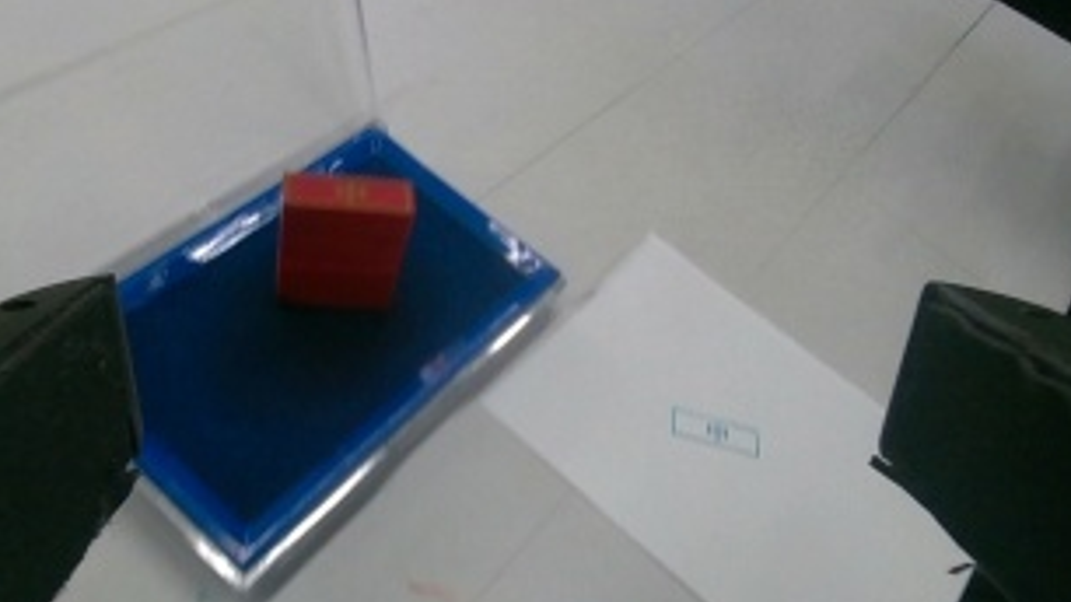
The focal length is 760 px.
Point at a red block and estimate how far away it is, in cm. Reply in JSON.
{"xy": [348, 211], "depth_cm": 18.3}
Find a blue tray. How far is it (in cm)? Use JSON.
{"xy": [285, 390], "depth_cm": 20.1}
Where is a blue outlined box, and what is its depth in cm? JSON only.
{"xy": [712, 432], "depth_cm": 24.2}
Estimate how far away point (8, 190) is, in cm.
21.3
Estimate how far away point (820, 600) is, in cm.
22.0
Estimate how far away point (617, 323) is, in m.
0.26
